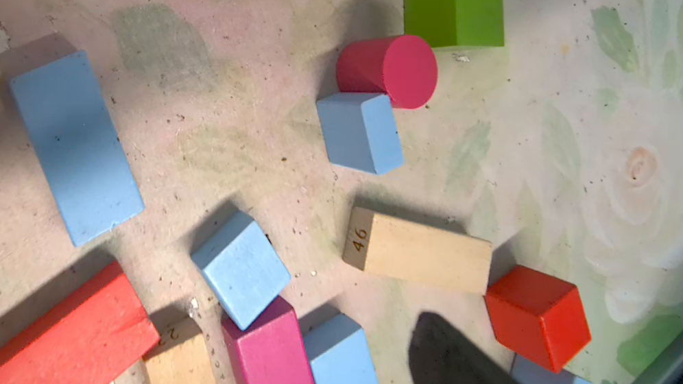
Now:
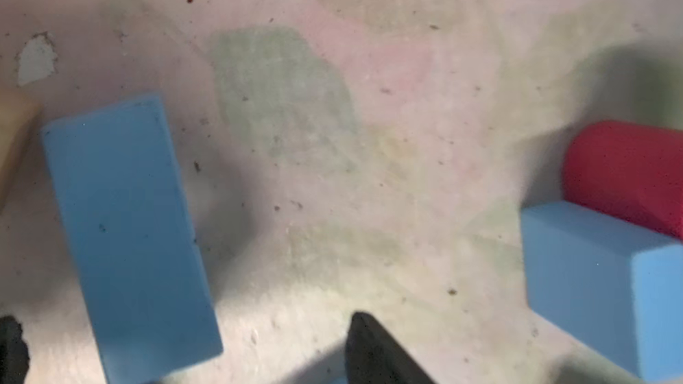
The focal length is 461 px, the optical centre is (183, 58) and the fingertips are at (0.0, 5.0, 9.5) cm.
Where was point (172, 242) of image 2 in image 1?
[105, 143]
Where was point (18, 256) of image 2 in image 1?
out of view
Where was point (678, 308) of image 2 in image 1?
[388, 130]
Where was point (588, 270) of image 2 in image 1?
[347, 122]
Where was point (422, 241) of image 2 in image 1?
[261, 129]
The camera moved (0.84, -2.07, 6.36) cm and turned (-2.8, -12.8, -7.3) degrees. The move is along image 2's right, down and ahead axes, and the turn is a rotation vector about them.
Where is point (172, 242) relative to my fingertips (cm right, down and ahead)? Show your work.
Match in image 1: (105, 143)
Lens distortion: small
With the camera's turn undone = (105, 143) rotated by (2.8, 12.8, 7.3) degrees = (200, 115)
Parallax in y = 115 − 242 = -127 px
Pixels from centre = 115 − 58 = 57 px
Depth = (focal length × move down − pixels from centre × move ahead) / parallax = (461 × (-2.07) − 57 × 6.36) / (-127) = (-954.27 − 362.52) / (-127) = -1316.79 / (-127) = 10.4 cm
Right of the camera ≈ -0.2 cm
Down from the camera ≈ 3.9 cm
From the fingertips = (right, down, depth) − fingertips = (-0.2, 3.9, 10.4) − (0.0, 5.0, 9.5) = (-0.2, -1.1, 0.9) cm
Would the fingertips close on that exact spot? maybe
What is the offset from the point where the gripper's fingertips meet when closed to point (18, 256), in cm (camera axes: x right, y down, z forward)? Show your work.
Match in image 1: out of view, so can't triangulate
Depth by eye ≈ 11.4 cm
Right of the camera ≈ -4.1 cm
Down from the camera ≈ 4.5 cm
From the fingertips = (right, down, depth) − fingertips = (-4.1, 4.5, 11.4) − (0.0, 5.0, 9.5) = (-4.1, -0.5, 1.9) cm
Would the fingertips close on that exact spot? no
